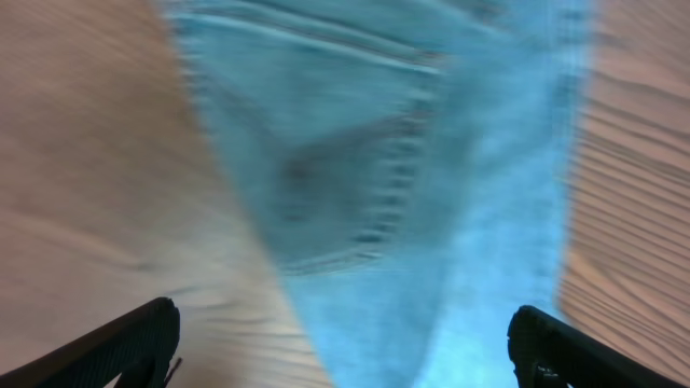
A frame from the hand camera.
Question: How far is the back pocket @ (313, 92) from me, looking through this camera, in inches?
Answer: 8.5 inches.

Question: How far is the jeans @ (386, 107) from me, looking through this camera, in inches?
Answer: 8.6 inches.

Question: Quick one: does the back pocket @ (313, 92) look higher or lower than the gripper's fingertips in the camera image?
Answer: Higher.

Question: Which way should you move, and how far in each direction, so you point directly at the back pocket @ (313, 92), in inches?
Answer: Left by 0.8 inches, up by 1.3 inches.

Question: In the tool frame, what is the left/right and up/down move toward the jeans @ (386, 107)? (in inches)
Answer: Right by 1.0 inches, up by 1.0 inches.

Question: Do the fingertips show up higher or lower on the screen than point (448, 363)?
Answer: Higher.

